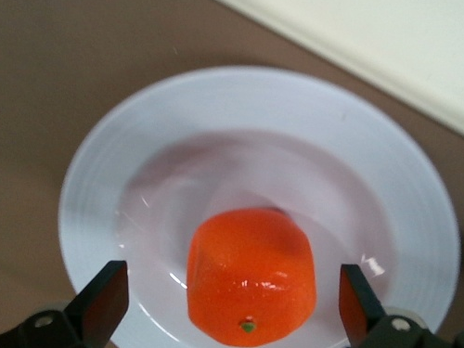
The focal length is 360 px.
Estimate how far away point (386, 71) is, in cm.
18.4
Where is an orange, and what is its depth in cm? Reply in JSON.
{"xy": [252, 269], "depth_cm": 16.6}
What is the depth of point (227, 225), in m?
0.186
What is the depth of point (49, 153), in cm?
23.0
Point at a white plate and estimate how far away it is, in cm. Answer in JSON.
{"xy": [375, 154], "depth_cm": 17.8}
